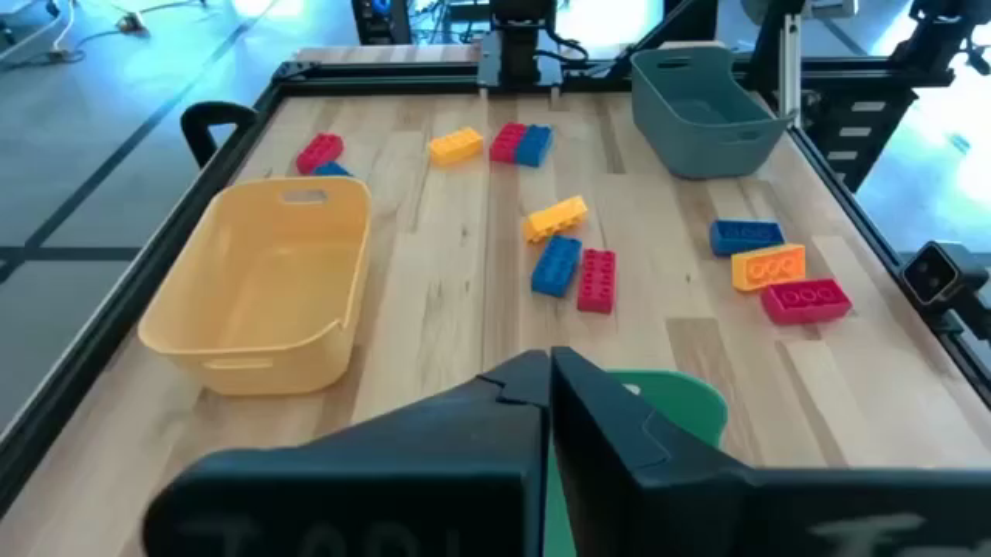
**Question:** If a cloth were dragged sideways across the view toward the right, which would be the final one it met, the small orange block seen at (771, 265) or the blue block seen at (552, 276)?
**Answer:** the small orange block

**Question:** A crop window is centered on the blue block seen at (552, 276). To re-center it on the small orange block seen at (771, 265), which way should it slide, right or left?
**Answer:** right

